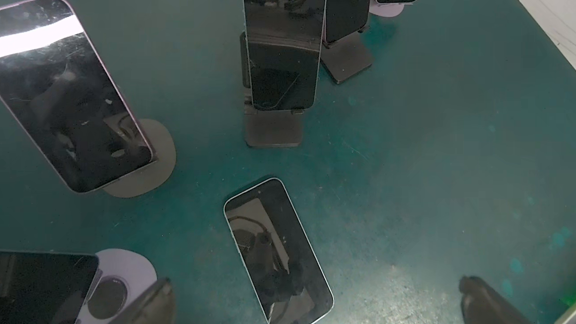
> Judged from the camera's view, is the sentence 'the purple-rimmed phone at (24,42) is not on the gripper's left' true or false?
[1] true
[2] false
[2] false
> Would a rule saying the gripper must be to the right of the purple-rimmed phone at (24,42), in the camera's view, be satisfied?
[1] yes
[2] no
[1] yes
